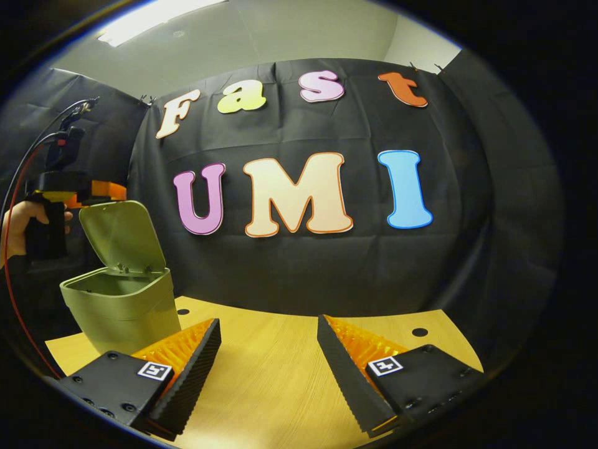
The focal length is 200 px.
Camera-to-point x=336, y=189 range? 0.650 m
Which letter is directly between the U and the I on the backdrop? The letter M
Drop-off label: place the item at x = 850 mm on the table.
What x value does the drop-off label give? 850 mm
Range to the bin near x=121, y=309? 0.180 m
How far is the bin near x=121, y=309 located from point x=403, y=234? 0.760 m
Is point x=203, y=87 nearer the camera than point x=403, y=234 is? No
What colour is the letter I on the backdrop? Blue
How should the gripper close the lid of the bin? Push it down gently from behind
